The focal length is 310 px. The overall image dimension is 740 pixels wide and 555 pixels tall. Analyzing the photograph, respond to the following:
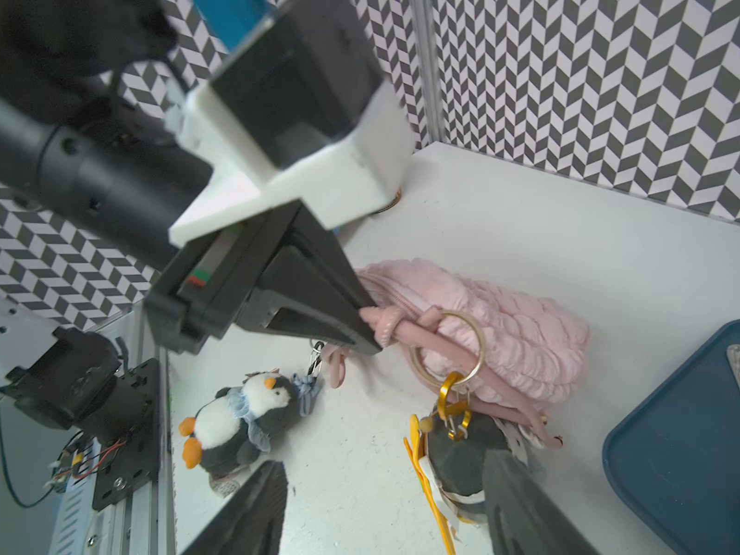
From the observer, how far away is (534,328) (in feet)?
0.70

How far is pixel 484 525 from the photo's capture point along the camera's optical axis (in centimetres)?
24.0

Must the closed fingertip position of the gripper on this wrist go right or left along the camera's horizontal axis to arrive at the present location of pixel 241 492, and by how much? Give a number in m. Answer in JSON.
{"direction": "left", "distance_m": 0.029}

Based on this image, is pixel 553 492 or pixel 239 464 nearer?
pixel 553 492

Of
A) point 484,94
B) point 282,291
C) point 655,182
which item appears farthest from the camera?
point 484,94

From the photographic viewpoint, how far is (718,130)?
14.58 inches

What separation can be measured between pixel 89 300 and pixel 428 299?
67.0 cm

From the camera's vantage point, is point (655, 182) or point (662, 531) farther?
point (655, 182)

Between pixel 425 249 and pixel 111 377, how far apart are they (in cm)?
43.8

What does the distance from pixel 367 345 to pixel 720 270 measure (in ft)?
1.38

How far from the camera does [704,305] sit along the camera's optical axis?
0.33m

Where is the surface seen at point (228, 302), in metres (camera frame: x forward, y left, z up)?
(0.113, 0.053, -0.009)

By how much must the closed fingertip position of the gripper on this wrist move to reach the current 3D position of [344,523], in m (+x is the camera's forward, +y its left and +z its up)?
(0.165, 0.018, -0.143)

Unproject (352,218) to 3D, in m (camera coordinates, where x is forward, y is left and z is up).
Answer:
(0.085, 0.005, 0.015)

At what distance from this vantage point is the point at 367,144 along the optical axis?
0.07 metres

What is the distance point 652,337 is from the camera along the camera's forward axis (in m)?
0.31

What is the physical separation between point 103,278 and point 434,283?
642mm

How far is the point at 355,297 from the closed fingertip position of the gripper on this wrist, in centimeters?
8.4

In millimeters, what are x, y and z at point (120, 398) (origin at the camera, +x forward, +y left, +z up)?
(350, 297, -134)

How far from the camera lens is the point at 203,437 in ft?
0.91

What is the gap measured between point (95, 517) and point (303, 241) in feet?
1.29

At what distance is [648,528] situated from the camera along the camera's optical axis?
21.9 centimetres

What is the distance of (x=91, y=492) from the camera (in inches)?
12.91

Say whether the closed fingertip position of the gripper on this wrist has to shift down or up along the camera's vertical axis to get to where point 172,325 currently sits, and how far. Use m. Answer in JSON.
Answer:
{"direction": "up", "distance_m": 0.037}

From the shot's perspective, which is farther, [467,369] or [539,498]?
[467,369]

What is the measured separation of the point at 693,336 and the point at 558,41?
409mm

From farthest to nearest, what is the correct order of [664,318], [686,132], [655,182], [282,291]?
[655,182] → [686,132] → [664,318] → [282,291]
